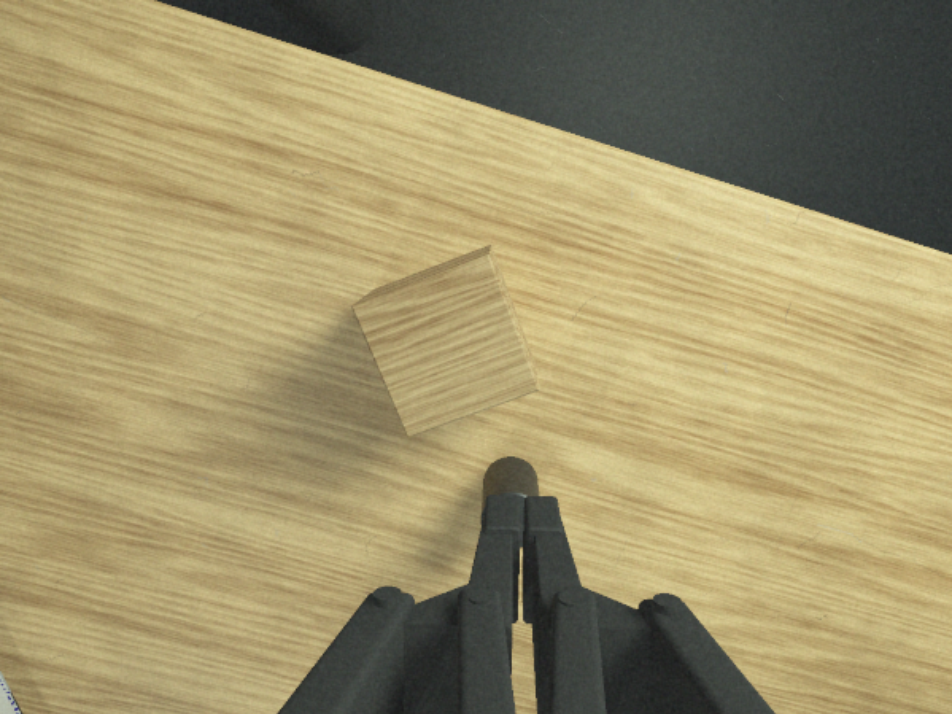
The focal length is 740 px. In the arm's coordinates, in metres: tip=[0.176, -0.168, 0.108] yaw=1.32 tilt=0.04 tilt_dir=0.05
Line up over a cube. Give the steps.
Cube: at (447, 342)
Spot straight below the gripper: (512, 388)
Offset right in the image ≈ -0.024 m
Offset up in the image ≈ 0.028 m
Image right, in the arm's axes = (cos(yaw), sin(yaw)) = (cos(1.32), sin(1.32)) = (0.248, 0.969)
Image up, in the arm's axes = (-sin(yaw), cos(yaw)) = (-0.969, 0.248)
Move = offset right × image right + offset up × image up = -0.024 × (0.248, 0.969) + 0.028 × (-0.969, 0.248) = (-0.033, -0.016) m
Target = tip + move = (0.176, -0.168) + (-0.033, -0.016) = (0.143, -0.184) m
Length of the move = √((-0.033)² + (-0.016)²) = 0.037 m
Lined up to begin with (within 0.02 m)? 0.037 ≥ 0.02, so no
